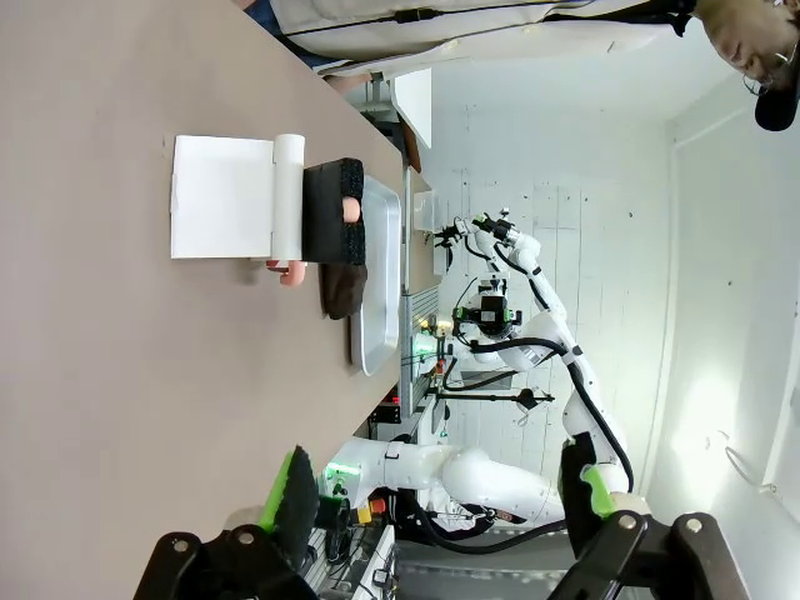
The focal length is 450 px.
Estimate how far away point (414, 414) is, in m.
2.408
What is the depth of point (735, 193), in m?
2.260
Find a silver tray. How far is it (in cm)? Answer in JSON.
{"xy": [376, 324], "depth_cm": 94.4}
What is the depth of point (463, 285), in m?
3.554
